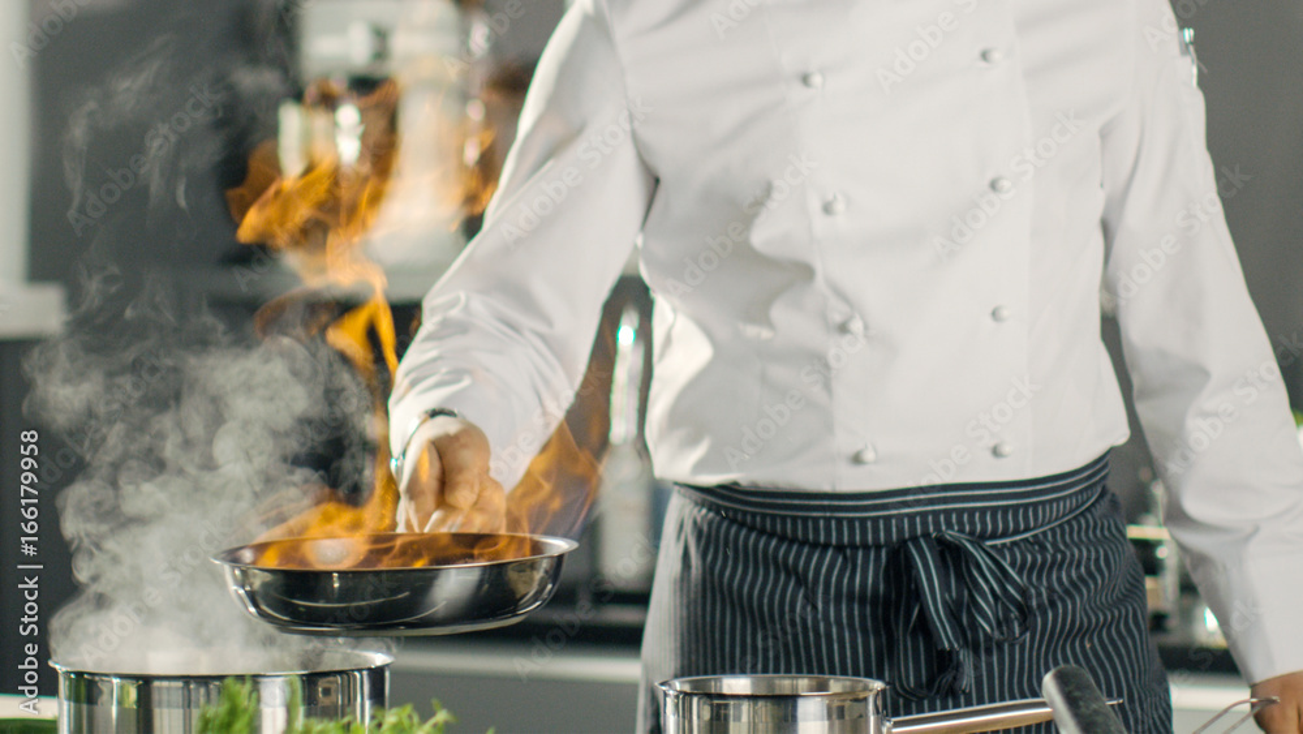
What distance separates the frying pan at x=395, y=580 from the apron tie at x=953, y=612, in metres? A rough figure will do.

0.5 m

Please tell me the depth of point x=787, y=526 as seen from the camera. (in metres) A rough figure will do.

1.6 m

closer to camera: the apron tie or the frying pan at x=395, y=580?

the frying pan

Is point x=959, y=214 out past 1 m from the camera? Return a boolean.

true

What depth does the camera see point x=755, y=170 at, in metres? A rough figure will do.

1.7 m

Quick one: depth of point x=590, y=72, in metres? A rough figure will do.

1.7 m

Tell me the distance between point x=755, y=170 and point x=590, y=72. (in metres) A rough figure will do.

0.2 m

